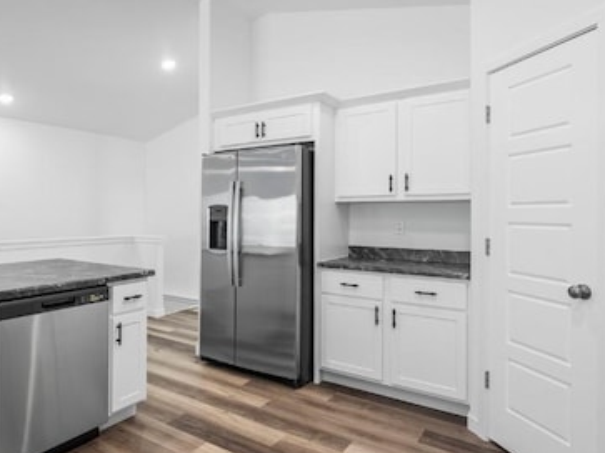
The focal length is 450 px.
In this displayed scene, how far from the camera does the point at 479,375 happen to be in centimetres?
287

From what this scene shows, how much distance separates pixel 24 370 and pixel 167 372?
5.27 ft

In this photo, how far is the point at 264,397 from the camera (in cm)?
322

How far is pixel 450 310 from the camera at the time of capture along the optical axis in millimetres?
3100

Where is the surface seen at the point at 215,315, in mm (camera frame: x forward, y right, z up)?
(3701, -731, -720)

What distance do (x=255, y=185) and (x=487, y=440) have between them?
210 centimetres

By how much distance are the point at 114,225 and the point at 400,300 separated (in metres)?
4.96

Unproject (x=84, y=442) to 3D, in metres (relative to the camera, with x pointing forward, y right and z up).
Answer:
(2.37, -1.19, -1.17)

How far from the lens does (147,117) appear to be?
593 centimetres

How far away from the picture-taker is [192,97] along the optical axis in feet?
18.5

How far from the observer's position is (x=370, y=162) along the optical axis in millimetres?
3534

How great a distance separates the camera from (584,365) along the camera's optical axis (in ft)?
7.57

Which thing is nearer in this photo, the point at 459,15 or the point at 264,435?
the point at 264,435

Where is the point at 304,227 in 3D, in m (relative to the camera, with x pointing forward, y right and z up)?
(3.42, -0.02, 0.00)

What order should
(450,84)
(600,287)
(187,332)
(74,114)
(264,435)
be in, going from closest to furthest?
1. (600,287)
2. (264,435)
3. (450,84)
4. (187,332)
5. (74,114)

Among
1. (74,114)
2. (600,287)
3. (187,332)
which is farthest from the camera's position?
(74,114)

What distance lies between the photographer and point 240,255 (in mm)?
3554

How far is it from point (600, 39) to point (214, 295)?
9.38ft

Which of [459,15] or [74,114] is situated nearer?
[459,15]

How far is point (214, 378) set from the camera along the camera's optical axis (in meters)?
3.46

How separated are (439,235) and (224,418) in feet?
6.67

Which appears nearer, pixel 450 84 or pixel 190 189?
pixel 450 84

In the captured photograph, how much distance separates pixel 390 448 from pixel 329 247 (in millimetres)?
1445
